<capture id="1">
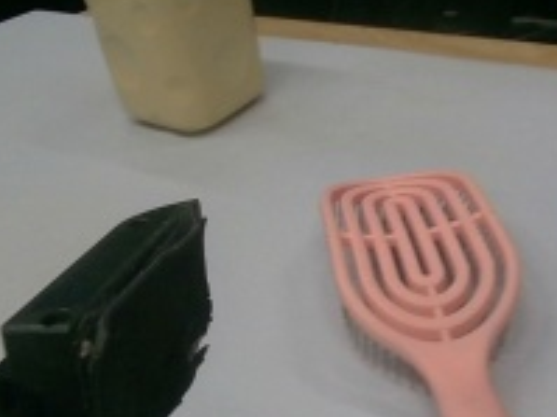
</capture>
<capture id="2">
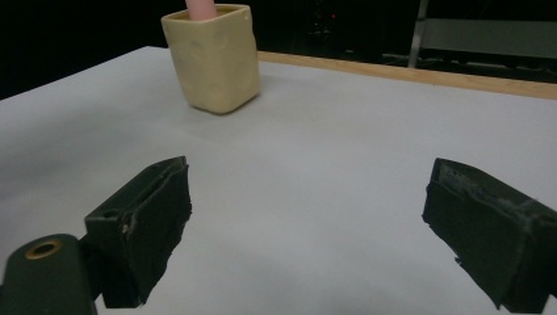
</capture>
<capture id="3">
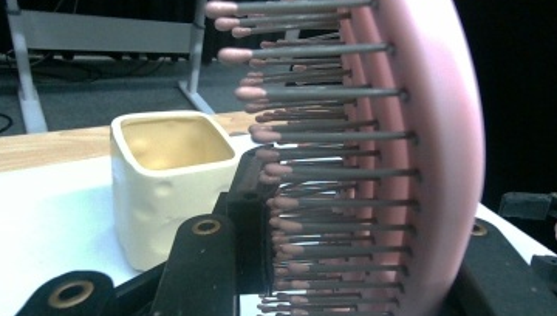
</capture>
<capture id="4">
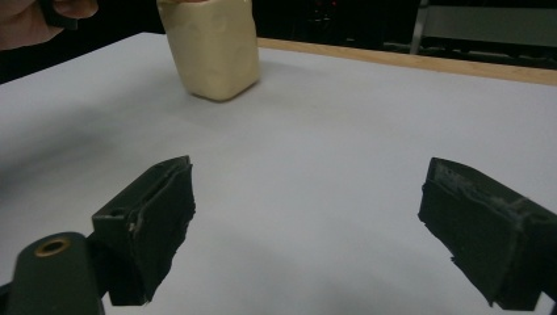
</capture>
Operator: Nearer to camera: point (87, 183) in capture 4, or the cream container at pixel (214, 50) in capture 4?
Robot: That's point (87, 183) in capture 4.
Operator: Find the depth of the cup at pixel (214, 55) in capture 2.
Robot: Close to 30.9 cm.
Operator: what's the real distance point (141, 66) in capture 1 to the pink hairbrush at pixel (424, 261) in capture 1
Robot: About 24.7 cm apart.
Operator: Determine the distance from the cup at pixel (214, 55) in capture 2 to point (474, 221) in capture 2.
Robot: Just about 29.4 cm.
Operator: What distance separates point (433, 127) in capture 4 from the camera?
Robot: About 27.1 cm.
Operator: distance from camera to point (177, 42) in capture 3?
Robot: About 176.3 cm from the camera.
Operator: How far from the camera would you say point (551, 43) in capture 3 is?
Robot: Approximately 76.6 cm.
